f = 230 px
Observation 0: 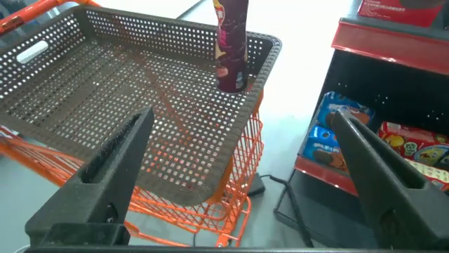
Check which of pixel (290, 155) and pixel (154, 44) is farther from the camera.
Pixel (290, 155)

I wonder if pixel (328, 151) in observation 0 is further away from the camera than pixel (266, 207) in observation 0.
No

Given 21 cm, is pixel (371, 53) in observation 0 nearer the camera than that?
No

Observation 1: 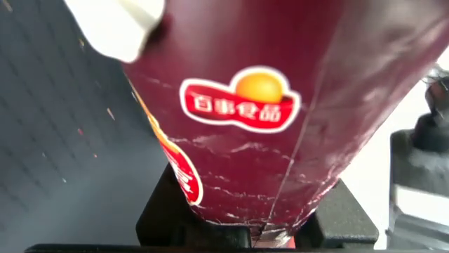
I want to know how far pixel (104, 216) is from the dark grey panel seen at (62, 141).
11.3 cm

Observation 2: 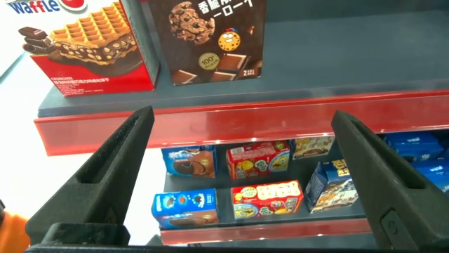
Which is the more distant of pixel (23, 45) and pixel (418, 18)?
Pixel (418, 18)

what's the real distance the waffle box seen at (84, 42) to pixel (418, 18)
38.3 cm

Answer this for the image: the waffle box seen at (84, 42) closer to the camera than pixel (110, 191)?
No

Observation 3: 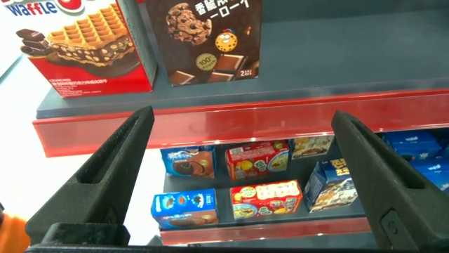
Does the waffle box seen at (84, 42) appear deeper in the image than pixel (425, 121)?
No

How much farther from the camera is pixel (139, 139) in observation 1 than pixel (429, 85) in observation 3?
15.7 cm

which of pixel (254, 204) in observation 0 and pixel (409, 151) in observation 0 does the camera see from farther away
Pixel (254, 204) in observation 0

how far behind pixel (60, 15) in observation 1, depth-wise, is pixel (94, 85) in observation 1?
6.6 cm

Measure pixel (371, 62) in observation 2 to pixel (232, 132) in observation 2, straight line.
15.8 cm

